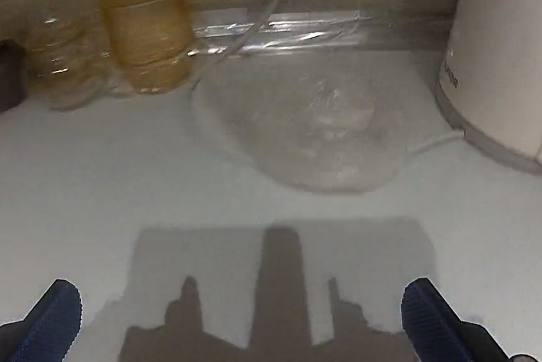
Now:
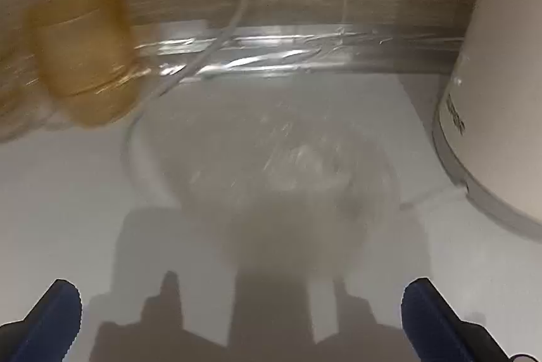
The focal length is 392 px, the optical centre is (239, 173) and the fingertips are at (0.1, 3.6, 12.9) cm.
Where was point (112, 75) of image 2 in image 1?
[172, 51]
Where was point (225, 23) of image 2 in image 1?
[262, 11]
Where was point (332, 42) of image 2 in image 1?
[351, 25]
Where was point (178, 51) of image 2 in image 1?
[223, 33]
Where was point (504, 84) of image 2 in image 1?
[485, 45]
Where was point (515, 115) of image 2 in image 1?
[496, 69]
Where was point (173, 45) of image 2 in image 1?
[218, 29]
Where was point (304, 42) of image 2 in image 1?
[327, 26]
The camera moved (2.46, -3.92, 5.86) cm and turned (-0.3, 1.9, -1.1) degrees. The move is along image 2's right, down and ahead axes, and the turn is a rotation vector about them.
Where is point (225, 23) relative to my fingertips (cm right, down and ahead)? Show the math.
In image 1: (262, 11)
Lens distortion: too large to triangulate
Depth ≈ 30.6 cm
Right of the camera ≈ -1.2 cm
Down from the camera ≈ -12.3 cm
Offset = (right, down, depth) - fingertips = (-1.2, -12.3, 30.6) - (0.1, 3.6, 12.9) = (-1.3, -15.9, 17.7) cm
Between the fingers? no
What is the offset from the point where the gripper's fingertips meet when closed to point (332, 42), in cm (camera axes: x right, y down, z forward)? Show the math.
In image 1: (351, 25)
Lens distortion: too large to triangulate
Depth ≈ 30.9 cm
Right of the camera ≈ 7.8 cm
Down from the camera ≈ -11.0 cm
Offset = (right, down, depth) - fingertips = (7.8, -11.0, 30.9) - (0.1, 3.6, 12.9) = (7.7, -14.6, 18.0) cm
Between the fingers? no
